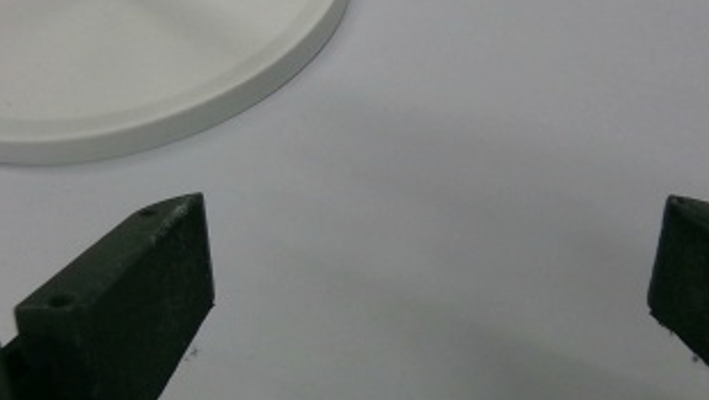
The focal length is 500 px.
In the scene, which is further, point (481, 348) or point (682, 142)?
point (682, 142)

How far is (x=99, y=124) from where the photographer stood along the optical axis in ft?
0.548

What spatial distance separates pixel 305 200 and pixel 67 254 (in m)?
0.070

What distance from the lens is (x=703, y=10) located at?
19.4cm

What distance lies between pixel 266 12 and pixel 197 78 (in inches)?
1.63

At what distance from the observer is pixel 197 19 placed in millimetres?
196

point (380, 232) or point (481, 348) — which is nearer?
point (481, 348)

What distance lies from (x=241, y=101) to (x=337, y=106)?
0.110 feet

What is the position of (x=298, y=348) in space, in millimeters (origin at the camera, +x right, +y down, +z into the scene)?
(-14, 38, 129)

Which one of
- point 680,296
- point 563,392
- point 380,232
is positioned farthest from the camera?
point 380,232

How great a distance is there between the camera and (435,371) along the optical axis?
0.404ft

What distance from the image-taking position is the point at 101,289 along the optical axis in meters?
0.064

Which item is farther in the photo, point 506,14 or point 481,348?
point 506,14

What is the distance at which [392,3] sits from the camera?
8.13 inches

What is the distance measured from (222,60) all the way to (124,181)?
0.178 ft

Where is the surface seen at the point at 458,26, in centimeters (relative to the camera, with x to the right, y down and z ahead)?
(4.2, -7.0, 19.6)

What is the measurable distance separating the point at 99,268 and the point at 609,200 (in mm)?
136

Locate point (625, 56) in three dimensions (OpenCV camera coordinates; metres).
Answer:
(0.103, -0.055, 0.181)

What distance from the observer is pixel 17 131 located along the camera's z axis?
168 millimetres

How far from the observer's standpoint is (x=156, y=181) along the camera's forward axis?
0.162 meters

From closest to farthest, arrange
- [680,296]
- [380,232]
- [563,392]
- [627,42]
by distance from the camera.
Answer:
[680,296] → [563,392] → [380,232] → [627,42]

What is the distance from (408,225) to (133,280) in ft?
0.295

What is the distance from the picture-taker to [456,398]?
4.69 inches
